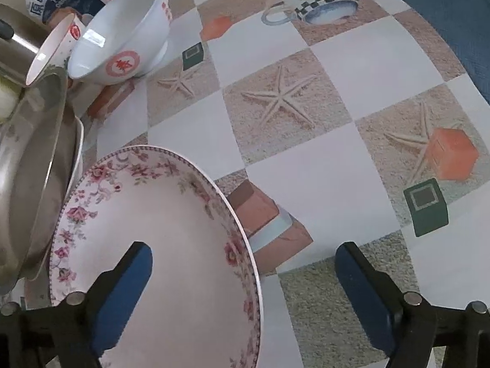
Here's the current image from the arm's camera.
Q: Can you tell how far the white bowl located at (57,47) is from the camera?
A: 8.6 inches
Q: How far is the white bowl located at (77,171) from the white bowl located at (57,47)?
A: 6.6 inches
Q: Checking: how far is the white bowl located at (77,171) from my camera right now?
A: 7.0 inches
